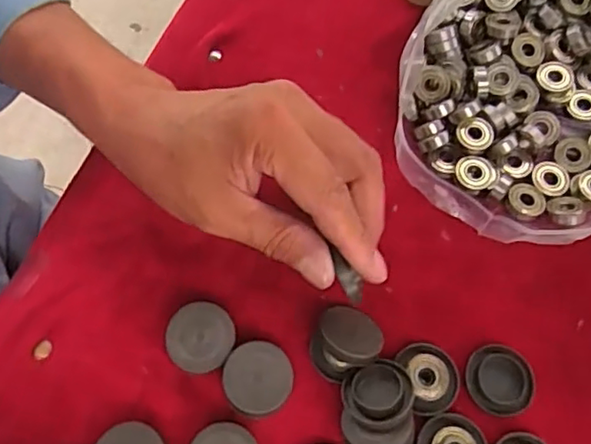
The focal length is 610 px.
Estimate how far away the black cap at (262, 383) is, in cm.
29.7
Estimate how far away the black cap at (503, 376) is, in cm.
30.4
